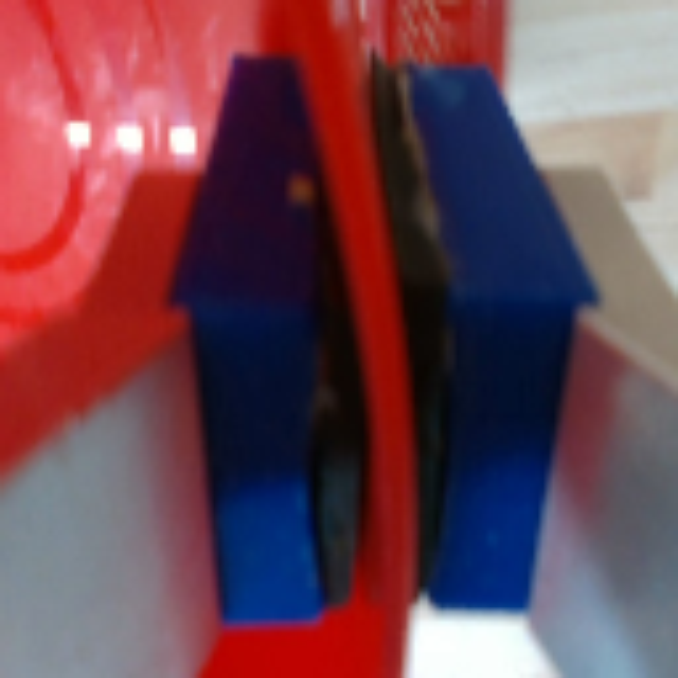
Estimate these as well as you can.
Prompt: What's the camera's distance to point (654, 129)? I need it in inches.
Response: About 11 in from the camera.

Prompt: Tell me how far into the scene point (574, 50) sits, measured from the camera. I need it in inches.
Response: Around 11 in.

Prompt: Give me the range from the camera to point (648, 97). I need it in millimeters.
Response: Maybe 271 mm.

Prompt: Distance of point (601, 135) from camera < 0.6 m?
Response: yes

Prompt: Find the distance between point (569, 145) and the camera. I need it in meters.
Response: It's about 0.28 m away.

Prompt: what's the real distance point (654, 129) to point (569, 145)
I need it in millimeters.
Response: It's about 34 mm.

